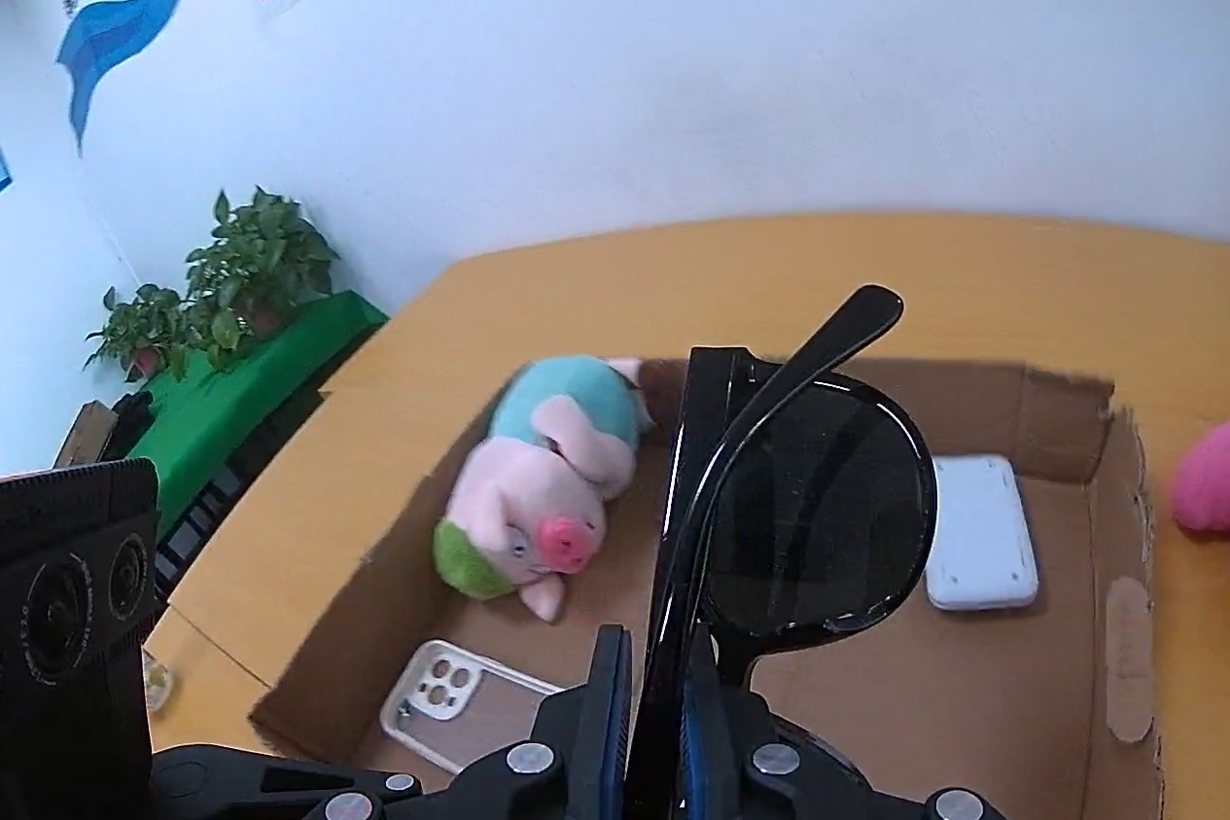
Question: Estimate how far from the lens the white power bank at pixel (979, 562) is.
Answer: roughly 28.3 cm

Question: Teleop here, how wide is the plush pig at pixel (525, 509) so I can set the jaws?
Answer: roughly 8.9 cm

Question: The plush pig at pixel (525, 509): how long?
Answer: roughly 17.3 cm

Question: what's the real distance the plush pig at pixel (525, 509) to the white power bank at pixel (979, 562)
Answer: roughly 25.7 cm

